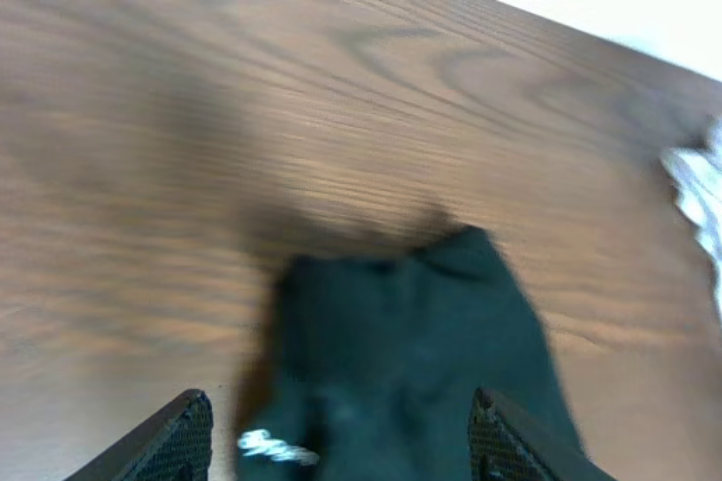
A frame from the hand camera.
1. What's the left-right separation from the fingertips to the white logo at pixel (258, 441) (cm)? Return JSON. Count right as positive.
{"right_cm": -4.0}
